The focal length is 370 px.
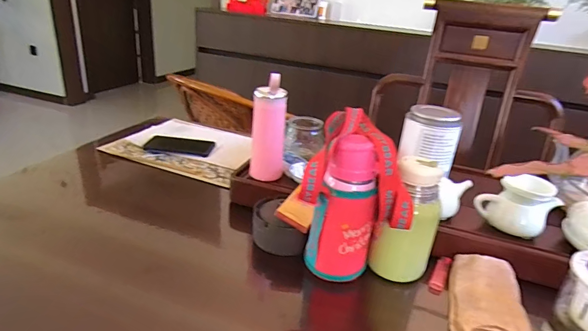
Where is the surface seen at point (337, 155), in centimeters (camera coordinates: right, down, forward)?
(6.0, -1.3, 51.2)

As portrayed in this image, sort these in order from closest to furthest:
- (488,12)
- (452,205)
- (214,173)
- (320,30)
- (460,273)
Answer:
(460,273) → (452,205) → (214,173) → (488,12) → (320,30)

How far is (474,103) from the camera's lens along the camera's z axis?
1.275m

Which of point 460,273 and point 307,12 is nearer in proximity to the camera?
point 460,273

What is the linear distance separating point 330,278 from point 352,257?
0.052 m

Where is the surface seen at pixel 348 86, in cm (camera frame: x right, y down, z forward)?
(33.6, -49.1, 229.8)

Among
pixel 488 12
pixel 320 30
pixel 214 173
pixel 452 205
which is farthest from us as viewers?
pixel 320 30

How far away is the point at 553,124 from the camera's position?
1.207m

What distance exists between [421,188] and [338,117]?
0.156m

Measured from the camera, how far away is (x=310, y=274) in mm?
587

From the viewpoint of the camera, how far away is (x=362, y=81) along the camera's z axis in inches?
89.79

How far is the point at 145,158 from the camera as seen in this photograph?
885 millimetres

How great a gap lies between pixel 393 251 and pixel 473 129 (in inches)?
36.12

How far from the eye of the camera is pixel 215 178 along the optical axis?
819 mm

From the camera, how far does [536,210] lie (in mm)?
595

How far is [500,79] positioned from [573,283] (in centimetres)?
94.0

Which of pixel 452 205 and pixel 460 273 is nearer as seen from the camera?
pixel 460 273

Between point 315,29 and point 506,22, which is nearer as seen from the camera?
point 506,22

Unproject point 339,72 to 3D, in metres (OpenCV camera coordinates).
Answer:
(0.277, -0.564, 2.268)

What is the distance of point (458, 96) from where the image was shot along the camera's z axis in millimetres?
1271

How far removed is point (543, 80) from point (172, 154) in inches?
45.82

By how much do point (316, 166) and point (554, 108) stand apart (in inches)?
43.18

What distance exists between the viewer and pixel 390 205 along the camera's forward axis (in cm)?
49.7
